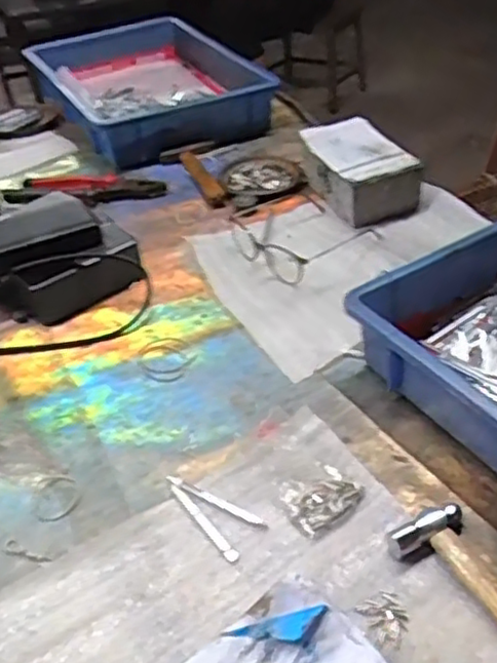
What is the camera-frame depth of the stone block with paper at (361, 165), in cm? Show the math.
Opposite edges: (347, 118), (389, 219)
True size across the line of sight ≈ 14.3 cm
Apparent size = √((389 - 347)² + (219 - 118)²) = 109 px
Focal length ≈ 710 px
Depth = focal length · true size / apparent size = 710 · 14.3 / 109 = 93.1 cm
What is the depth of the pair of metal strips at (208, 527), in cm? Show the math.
Opposite edges: (166, 477), (266, 527)
True size across the line of sight ≈ 8.8 cm
Apparent size = √((266 - 166)² + (527 - 477)²) = 112 px
Depth = focal length · true size / apparent size = 710 · 8.8 / 112 = 55.8 cm
